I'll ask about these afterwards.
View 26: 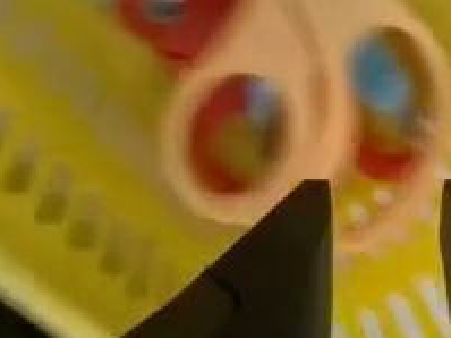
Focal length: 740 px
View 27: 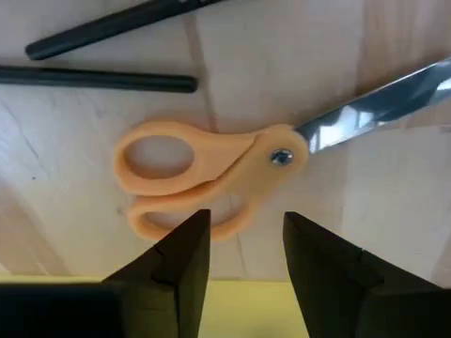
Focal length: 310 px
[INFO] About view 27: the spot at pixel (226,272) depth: 155 mm.
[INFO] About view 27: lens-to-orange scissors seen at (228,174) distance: 108 mm.
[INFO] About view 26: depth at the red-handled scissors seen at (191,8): 140 mm.
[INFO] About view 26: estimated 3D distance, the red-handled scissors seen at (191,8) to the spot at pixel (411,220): 63 mm.
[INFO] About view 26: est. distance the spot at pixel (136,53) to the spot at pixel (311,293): 88 mm.
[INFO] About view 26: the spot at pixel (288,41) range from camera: 134 mm.
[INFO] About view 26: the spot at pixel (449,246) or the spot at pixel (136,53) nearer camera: The spot at pixel (449,246).
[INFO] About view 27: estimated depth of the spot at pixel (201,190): 114 mm.
